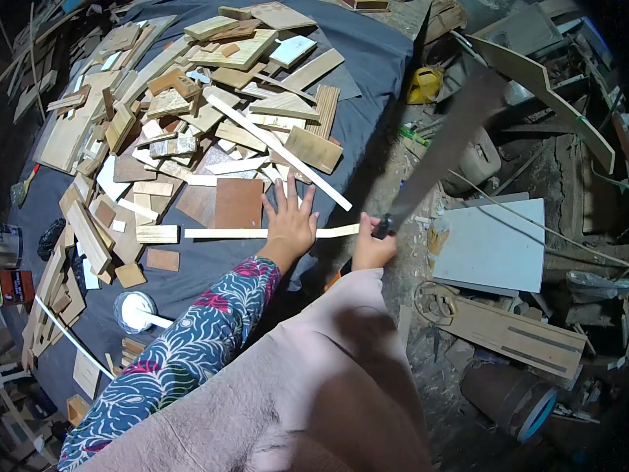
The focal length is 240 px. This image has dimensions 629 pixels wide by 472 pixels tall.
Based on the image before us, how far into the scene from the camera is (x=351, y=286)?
1.203 ft

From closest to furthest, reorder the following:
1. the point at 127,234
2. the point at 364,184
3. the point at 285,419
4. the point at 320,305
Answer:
the point at 285,419
the point at 320,305
the point at 127,234
the point at 364,184

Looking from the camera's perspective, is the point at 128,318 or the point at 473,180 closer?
the point at 128,318

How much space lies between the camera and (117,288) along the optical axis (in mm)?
422

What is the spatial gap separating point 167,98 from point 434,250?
131.5 centimetres

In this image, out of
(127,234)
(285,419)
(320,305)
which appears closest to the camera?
(285,419)

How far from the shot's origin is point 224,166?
17.12 inches

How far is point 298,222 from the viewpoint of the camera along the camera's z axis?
1.449 ft

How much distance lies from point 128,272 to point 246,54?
0.553 m

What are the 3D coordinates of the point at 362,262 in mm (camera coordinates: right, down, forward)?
(76, 41, 376)

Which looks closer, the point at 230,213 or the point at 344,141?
the point at 230,213

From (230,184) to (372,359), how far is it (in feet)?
1.307

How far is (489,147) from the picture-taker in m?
0.933

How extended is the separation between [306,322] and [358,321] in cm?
8.3

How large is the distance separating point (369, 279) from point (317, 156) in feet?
0.830

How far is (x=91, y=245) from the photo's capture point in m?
0.357

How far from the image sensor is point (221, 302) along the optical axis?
0.831 ft

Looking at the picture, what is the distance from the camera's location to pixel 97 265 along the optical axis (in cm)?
35.3

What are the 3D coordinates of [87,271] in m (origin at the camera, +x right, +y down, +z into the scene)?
(-0.560, 0.090, 0.395)

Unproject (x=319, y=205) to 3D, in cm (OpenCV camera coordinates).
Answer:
(1.0, -5.9, 46.9)

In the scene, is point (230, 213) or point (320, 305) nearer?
point (320, 305)

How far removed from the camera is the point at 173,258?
434 millimetres

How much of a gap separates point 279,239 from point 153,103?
413 mm
